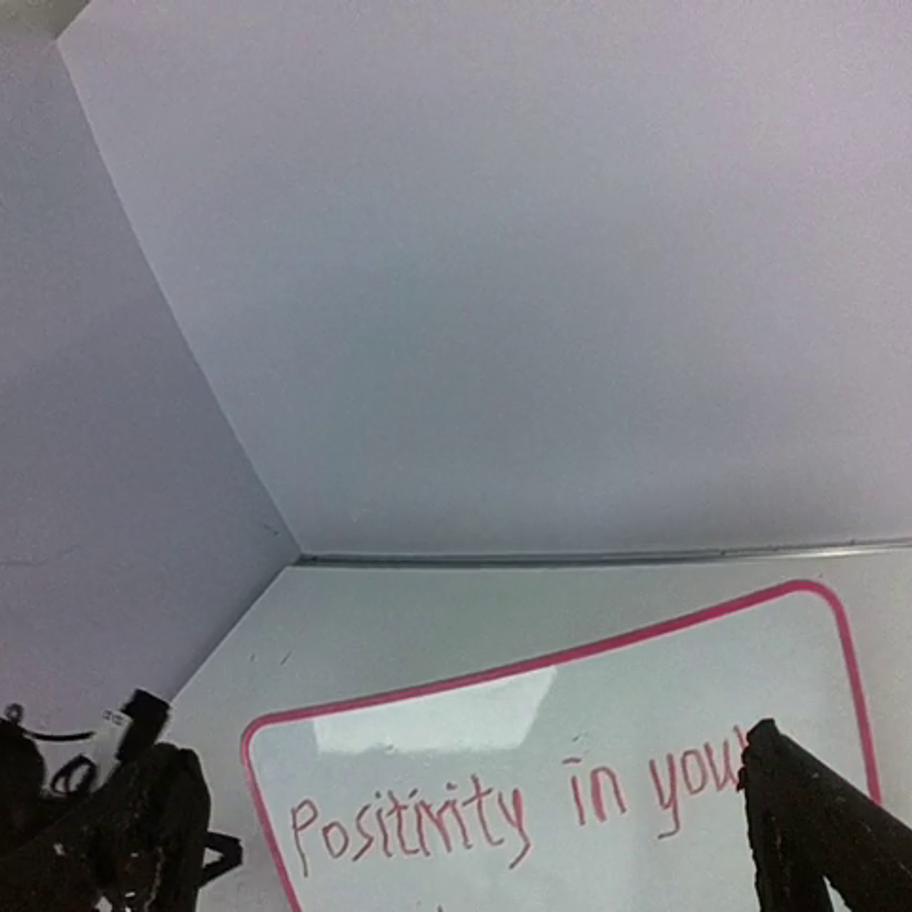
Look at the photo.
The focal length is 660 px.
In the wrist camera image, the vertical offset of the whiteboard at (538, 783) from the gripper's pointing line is 20 cm down.
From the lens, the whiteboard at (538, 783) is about 31 cm away.
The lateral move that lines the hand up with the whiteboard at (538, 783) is 3 cm right.
